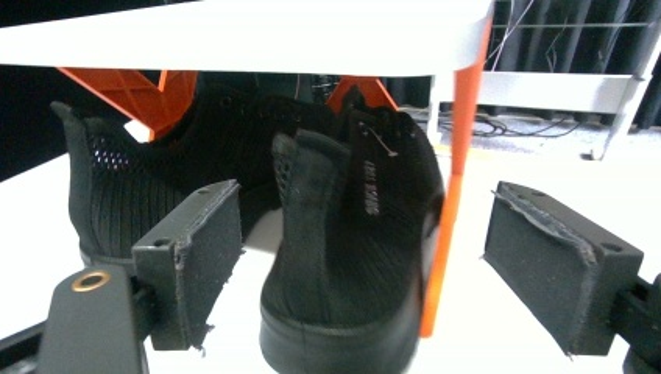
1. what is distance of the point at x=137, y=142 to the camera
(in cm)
19.9 centimetres
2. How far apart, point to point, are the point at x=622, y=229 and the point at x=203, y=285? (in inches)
12.7 inches
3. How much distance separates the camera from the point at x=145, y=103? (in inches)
10.4 inches
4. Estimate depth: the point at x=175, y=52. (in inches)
4.5 inches
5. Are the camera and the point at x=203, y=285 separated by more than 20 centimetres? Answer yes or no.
no
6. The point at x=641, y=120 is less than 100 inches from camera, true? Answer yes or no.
yes
